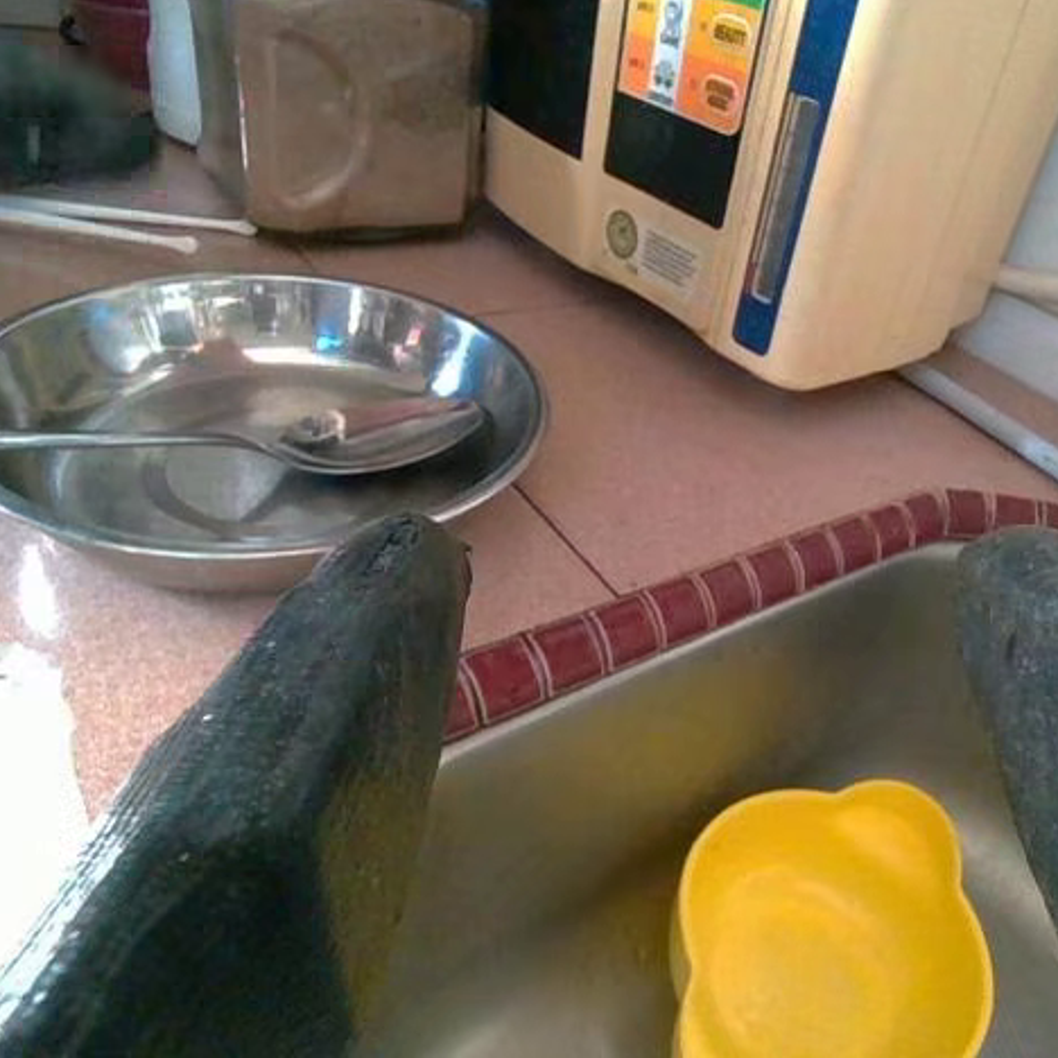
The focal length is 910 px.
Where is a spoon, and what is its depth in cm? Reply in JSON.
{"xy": [254, 441], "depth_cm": 27.4}
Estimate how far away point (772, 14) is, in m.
0.293
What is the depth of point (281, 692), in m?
0.065
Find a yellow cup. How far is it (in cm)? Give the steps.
Location: (828, 925)
Edge pixels: (672, 917), (977, 917)
Size in pixels = 977 - 672 = 305 px
Physical size ≈ 10.9 cm
Depth = focal length × physical size / size in pixels = 910 × 10.9 / 305 = 32.5 cm
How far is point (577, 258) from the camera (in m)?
0.403
